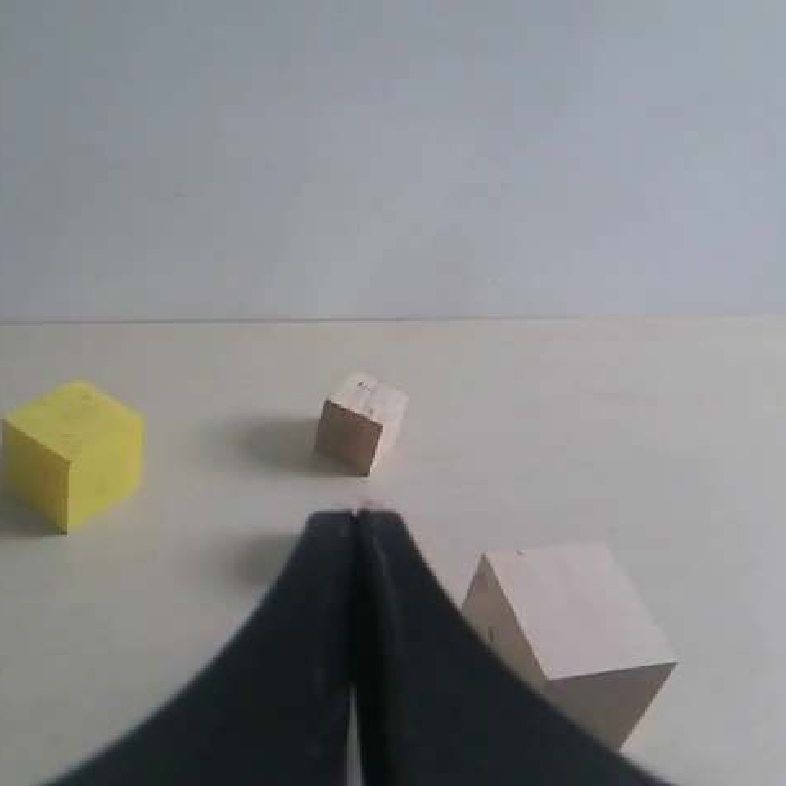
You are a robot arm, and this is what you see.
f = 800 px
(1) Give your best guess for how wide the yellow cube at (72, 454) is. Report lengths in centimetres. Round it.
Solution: Approximately 9 cm.
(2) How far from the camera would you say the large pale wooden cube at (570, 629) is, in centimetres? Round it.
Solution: Approximately 41 cm.
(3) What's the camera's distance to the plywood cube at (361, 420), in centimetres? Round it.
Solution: Approximately 58 cm.
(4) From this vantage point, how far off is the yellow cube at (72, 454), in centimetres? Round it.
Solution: Approximately 47 cm.
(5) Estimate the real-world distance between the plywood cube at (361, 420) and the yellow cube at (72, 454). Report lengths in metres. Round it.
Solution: Approximately 0.20 m.
